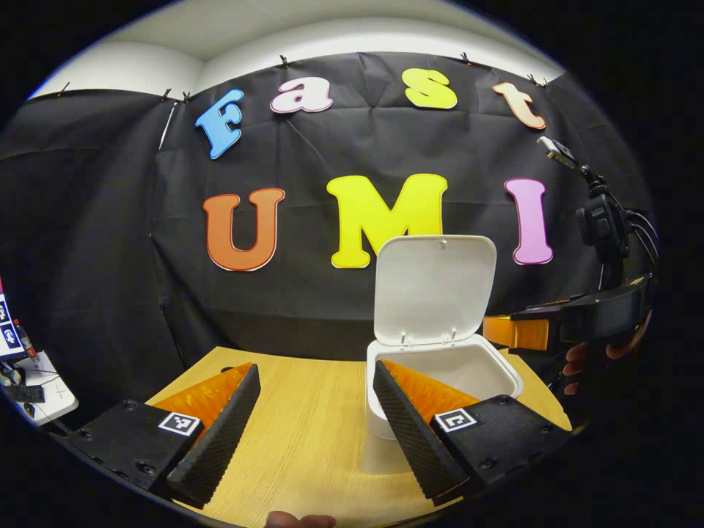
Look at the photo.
**So which is further, pixel (x=334, y=344) or the wooden table at (x=306, y=425)? Tell me briefly.**
It's pixel (x=334, y=344).

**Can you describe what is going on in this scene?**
A wide-angle camera looks past two black and orange gripper jaws at a light wooden table with an open white bin on it. Behind it hangs a black cloth decorated with colorful letters, and another gripper device is held in a hand on the right.

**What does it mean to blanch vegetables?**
Boiling them briefly, then cooling them in ice water.

**does the camera sit more than 40 in from pixel (x=250, y=156)
Answer yes or no.**
No.

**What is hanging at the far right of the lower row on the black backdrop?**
It is a purple cutout of the letter I.

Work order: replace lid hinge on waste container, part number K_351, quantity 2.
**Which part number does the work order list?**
The work order lists part number K_351.

**Length of the straight line joining the wooden table at (x=306, y=425) and the bin at (x=497, y=374)? Tell me briefly.**
Looks like 16.1 in.

**Check if pixel (x=462, y=303) is closer to camera than the bin at (x=497, y=374). Answer yes or no.**
No.

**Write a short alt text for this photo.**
Fisheye view of gripper jaws facing an open white bin on a wooden table, with colorful letters on a black backdrop.

